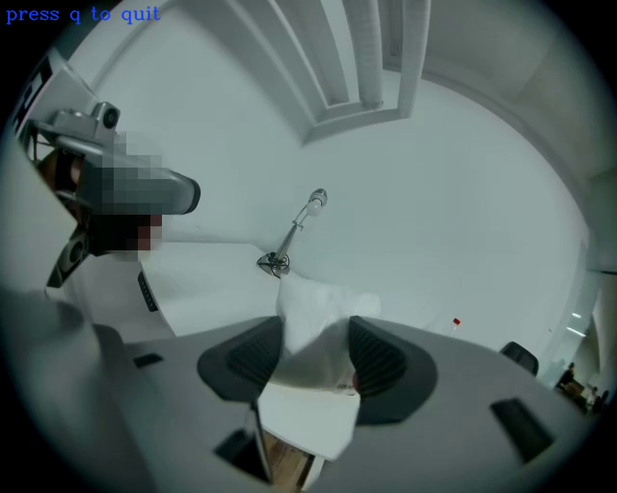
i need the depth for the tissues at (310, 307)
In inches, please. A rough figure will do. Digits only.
5
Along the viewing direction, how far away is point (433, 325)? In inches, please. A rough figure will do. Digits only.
21
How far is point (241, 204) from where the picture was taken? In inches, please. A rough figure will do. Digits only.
26
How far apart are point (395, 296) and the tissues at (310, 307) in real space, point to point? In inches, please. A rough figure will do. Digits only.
26
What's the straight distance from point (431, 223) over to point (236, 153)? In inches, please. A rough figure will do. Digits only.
36
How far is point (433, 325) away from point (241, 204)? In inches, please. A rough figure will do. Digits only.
44
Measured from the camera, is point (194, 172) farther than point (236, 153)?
no
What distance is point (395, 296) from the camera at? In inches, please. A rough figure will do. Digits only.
24
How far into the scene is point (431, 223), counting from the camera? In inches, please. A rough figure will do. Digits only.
22
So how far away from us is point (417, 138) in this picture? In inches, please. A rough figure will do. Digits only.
22
